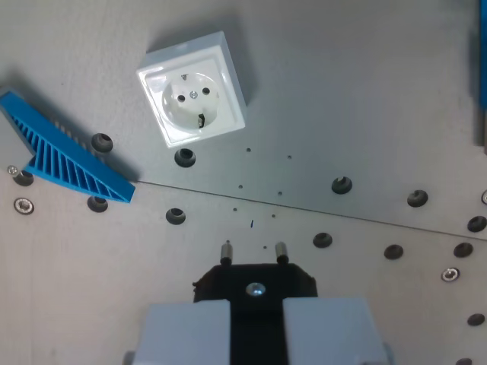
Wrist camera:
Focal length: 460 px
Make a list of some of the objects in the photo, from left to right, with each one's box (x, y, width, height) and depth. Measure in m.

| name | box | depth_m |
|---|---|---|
| blue plastic part | [0, 92, 135, 110] | 0.369 |
| white power socket | [137, 32, 109, 116] | 0.332 |
| blue plastic part | [479, 0, 8, 110] | 0.348 |

